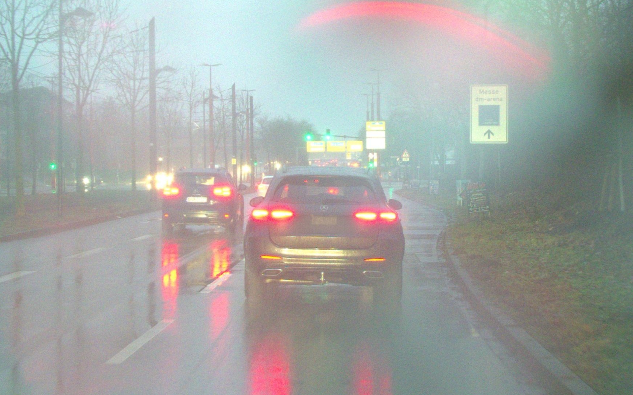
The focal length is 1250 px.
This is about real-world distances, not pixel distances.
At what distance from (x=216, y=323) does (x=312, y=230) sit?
1447 mm

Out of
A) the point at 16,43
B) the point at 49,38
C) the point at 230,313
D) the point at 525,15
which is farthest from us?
the point at 525,15

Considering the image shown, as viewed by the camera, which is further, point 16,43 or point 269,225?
point 16,43

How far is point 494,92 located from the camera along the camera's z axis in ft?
119

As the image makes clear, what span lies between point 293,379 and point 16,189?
651 inches

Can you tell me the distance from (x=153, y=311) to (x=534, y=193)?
2391 centimetres

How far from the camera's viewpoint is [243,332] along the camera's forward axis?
1356 centimetres

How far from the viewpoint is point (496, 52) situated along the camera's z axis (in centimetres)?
3597

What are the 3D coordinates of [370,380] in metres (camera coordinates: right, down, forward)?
(0.59, 1.98, 13.59)

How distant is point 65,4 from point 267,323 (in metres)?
19.6

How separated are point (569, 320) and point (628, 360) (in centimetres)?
235

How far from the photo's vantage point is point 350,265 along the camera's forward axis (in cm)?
1365

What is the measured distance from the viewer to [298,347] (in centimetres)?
1359

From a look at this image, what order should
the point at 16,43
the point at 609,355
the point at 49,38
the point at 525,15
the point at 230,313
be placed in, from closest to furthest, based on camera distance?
the point at 609,355, the point at 230,313, the point at 16,43, the point at 49,38, the point at 525,15

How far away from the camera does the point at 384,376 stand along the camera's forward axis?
13565 millimetres

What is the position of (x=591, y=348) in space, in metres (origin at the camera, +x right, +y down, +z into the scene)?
(2.28, 1.24, 10.34)

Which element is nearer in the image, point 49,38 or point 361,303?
point 361,303

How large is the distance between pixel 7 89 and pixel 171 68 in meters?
22.5

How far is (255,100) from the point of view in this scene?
1365 cm

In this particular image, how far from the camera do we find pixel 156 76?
51.0 meters

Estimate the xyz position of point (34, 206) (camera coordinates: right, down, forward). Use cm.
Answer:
(-733, 23, 3245)

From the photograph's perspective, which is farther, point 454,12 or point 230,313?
point 454,12

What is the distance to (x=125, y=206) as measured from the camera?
45113 millimetres
